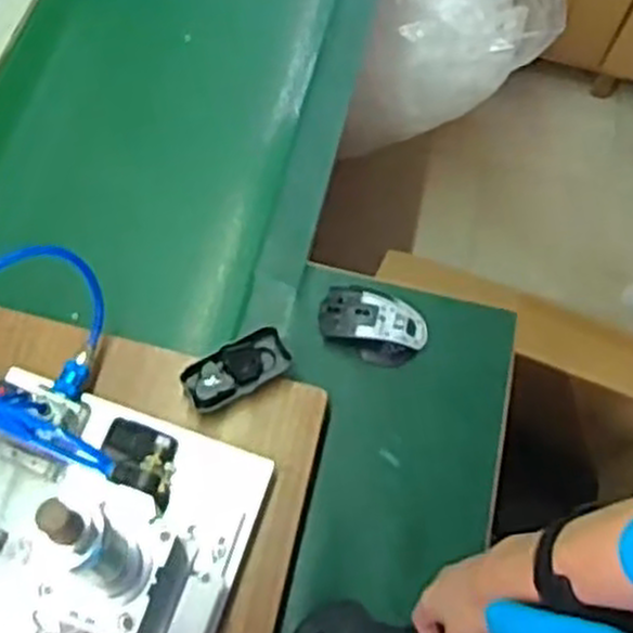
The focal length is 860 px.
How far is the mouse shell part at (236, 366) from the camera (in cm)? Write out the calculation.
Edges: (184, 397), (284, 344)
Real span ≈ 11.4 cm
Apparent span = sqrt((284 - 184)^2 + (397 - 344)^2) = 113 px
Distance from the camera = focal length * real span / apparent span = 860 * 11.4 / 113 = 86.8 cm
